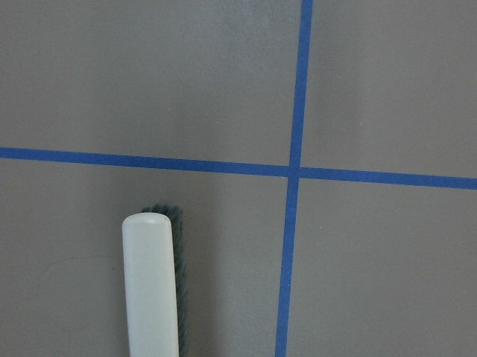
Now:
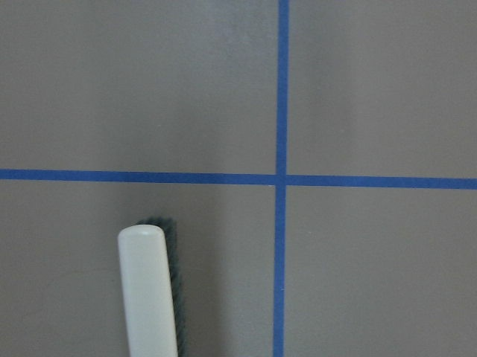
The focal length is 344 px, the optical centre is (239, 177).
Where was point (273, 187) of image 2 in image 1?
[286, 178]
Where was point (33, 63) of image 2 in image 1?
[35, 33]
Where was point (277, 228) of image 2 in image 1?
[287, 222]
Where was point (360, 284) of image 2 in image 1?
[368, 283]
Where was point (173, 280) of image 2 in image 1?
[177, 270]
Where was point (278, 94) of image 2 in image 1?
[296, 82]
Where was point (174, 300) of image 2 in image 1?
[176, 292]
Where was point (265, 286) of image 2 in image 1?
[271, 281]
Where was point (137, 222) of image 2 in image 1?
[142, 209]
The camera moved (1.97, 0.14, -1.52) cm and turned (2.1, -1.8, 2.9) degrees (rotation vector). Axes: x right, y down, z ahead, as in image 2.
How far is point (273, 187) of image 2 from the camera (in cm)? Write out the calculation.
In image 1: (286, 178)
Lens distortion: small
Without the rotation = (286, 178) rotated by (-2.1, 1.8, -2.9) degrees = (297, 188)
Parallax in x = 297 - 273 = 24 px
Pixels from centre = 297 - 239 = 58 px
Depth = (focal length * move right - pixels from centre * move ahead) / parallax = (344 * 1.97 - 58 * (-1.52)) / 24 = (677.68 - (-88.16)) / 24 = 765.84 / 24 = 31.9 cm
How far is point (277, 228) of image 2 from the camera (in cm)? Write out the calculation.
In image 1: (287, 222)
Lens distortion: small
Without the rotation = (287, 222) rotated by (-2.1, 1.8, -2.9) degrees = (301, 232)
Parallax in x = 301 - 277 = 24 px
Pixels from centre = 301 - 239 = 62 px
Depth = (focal length * move right - pixels from centre * move ahead) / parallax = (344 * 1.97 - 62 * (-1.52)) / 24 = (677.68 - (-94.24)) / 24 = 771.92 / 24 = 32.2 cm
